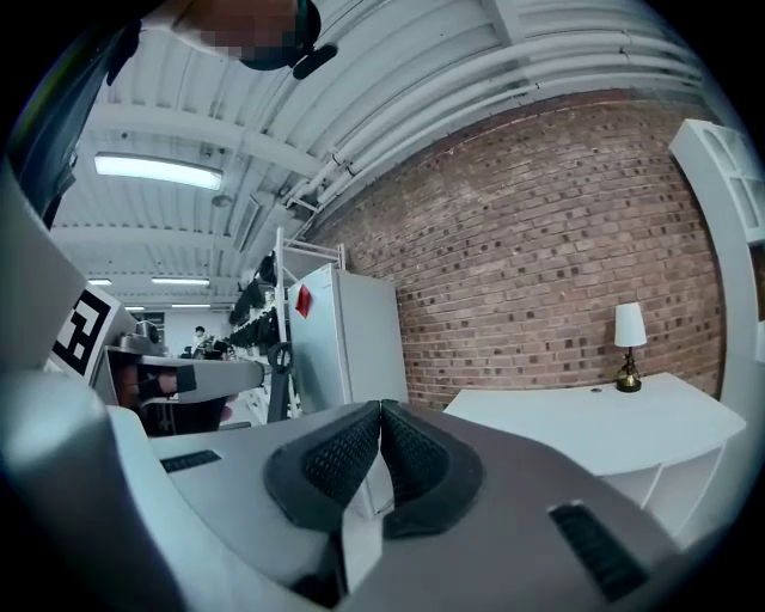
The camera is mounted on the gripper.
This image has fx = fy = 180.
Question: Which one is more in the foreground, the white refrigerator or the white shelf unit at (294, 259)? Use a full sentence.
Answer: Of the white refrigerator and the white shelf unit at (294, 259), the camera is closer to the white refrigerator.

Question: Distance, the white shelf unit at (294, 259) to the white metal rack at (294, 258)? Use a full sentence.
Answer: From the white shelf unit at (294, 259) to the white metal rack at (294, 258) it is 14 mm.

